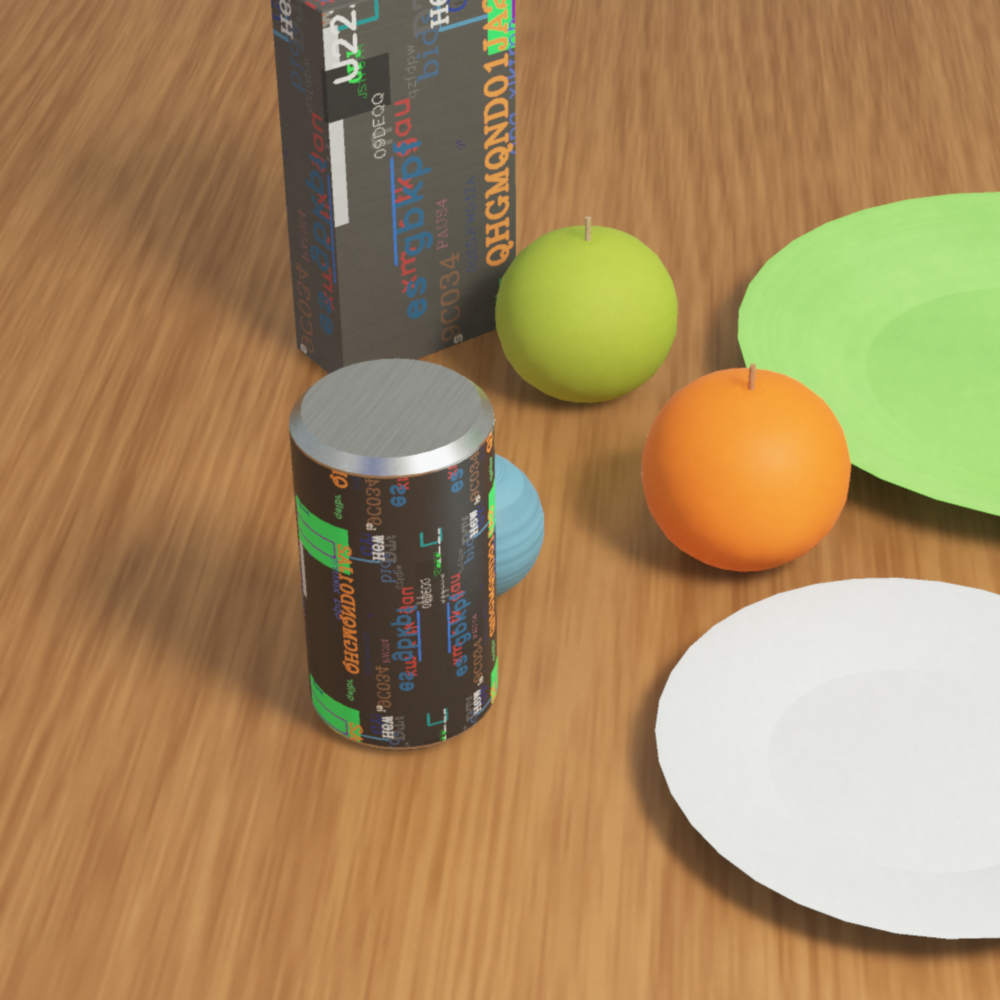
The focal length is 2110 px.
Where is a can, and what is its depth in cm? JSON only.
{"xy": [397, 551], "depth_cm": 67.1}
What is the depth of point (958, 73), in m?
1.168
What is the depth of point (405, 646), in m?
0.694
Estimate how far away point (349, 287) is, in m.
0.887
